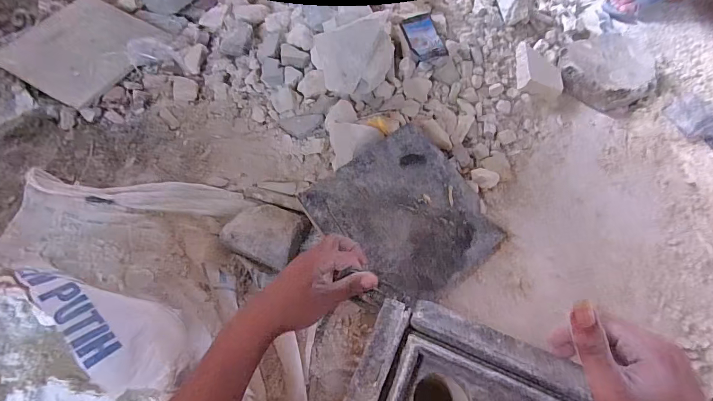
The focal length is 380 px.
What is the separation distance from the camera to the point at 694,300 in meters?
0.56

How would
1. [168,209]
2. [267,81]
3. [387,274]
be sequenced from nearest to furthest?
[387,274] < [168,209] < [267,81]

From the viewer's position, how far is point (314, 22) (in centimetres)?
72.8

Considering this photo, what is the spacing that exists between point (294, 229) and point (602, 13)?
0.92m

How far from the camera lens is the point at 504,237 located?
617 millimetres

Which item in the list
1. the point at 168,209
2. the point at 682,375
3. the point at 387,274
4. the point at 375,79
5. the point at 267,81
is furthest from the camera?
the point at 267,81

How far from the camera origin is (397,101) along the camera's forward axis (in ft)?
2.31

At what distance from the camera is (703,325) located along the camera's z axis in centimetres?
54.1

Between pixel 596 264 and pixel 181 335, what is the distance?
0.61 meters

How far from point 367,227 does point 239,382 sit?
29.4cm

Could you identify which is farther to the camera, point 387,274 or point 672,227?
point 672,227

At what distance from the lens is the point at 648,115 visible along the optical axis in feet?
2.44

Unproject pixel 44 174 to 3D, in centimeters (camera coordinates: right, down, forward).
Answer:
(-51.1, -4.3, 62.1)

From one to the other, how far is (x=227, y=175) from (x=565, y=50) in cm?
74.1

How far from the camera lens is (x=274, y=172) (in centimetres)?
66.2

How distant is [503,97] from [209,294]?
0.64 m

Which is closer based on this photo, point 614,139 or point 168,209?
point 168,209

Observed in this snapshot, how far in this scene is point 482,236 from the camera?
1.939ft

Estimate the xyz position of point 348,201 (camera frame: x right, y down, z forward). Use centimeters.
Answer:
(-1.2, 0.2, 57.7)

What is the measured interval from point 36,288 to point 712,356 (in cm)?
83.5

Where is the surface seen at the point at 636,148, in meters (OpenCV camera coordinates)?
(0.532, -0.099, 0.711)

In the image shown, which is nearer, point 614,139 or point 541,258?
point 541,258

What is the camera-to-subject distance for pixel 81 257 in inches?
21.69
